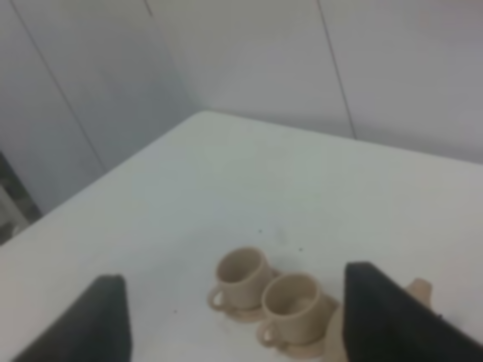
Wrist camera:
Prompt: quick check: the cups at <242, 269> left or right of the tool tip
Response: Right.

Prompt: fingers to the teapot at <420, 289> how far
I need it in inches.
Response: 1.7in.

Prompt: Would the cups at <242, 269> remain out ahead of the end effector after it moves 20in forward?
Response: No.

